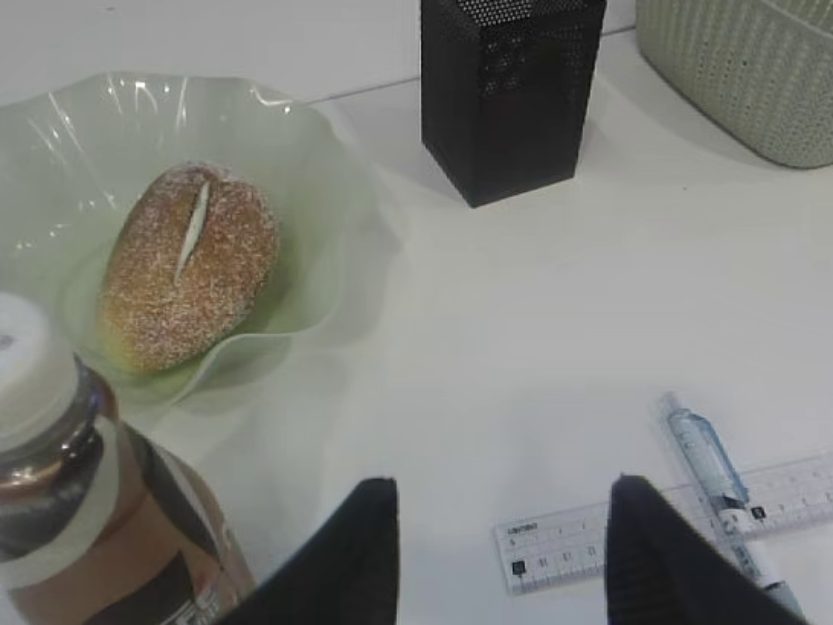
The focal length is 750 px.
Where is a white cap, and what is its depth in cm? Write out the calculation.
Position in the image: (38, 372)
Opposite edges: (38, 307), (38, 433)
Size in pixels = 433 − 307 = 126 px
Real size ≈ 2.6 cm
Depth = focal length × real size ÷ size in pixels = 750 × 2.6 ÷ 126 = 15.5 cm
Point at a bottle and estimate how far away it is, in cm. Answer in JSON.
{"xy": [119, 555], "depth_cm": 19.0}
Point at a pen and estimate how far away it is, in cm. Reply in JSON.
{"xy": [693, 430], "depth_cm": 33.4}
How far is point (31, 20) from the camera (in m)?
0.535
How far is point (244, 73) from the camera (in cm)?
50.7
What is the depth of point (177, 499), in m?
0.206
